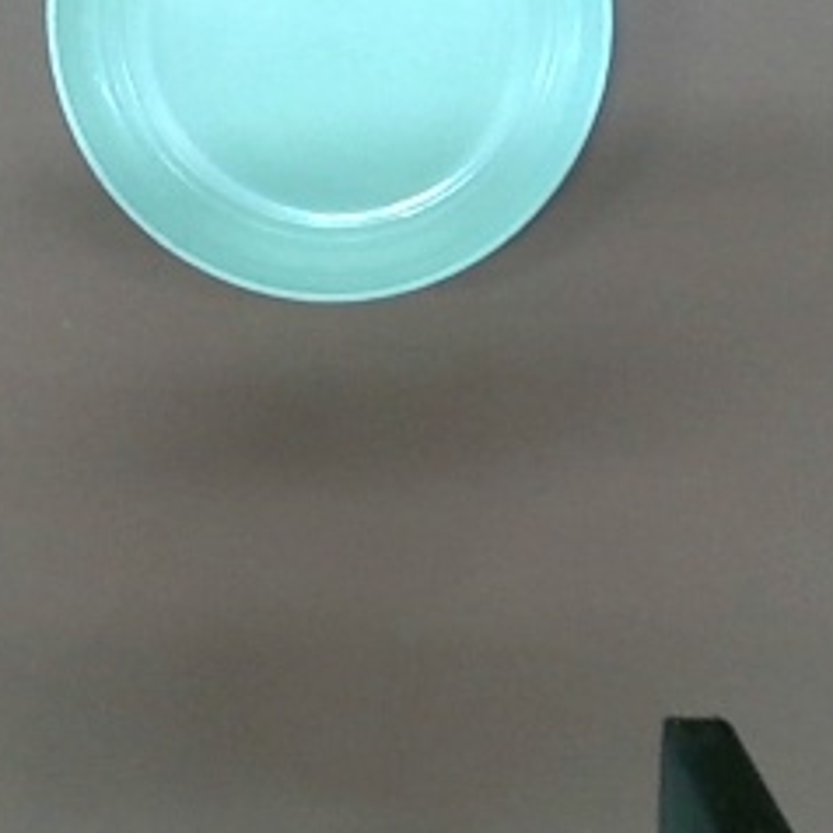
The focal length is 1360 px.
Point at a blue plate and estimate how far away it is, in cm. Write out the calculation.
Location: (327, 12)
Endpoints: (50, 17), (610, 17)
Apparent size = 610 − 50 = 560 px
Real size ≈ 19.6 cm
Distance from the camera = focal length × real size ÷ apparent size = 1360 × 19.6 ÷ 560 = 47.6 cm
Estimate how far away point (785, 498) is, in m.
0.533
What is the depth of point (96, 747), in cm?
57.2
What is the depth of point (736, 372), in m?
0.522
